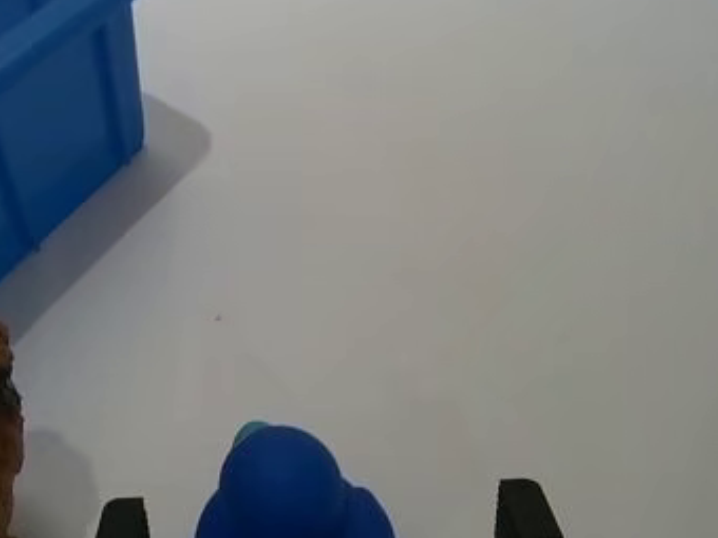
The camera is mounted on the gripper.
Query: Depth-wise, which is further back, the surface at (x=533, y=406) or the surface at (x=501, y=256)?
Result: the surface at (x=501, y=256)
Query: the camera and the surface at (x=647, y=264) more than 17cm apart?
Result: yep
Query: Is the distance from the camera to the surface at (x=370, y=315) smaller than the distance from the camera to the surface at (x=305, y=140)?
Result: yep
Query: Depth reading at the surface at (x=161, y=296) in cm? Roughly is fine.
Result: 25cm
Query: Please report the distance between the lens and the surface at (x=664, y=216). In cm, please. Roughly is fine.
Result: 29cm
Query: How distant is the surface at (x=161, y=296) from the surface at (x=664, y=216) in cm? Roughly is fine.
Result: 17cm
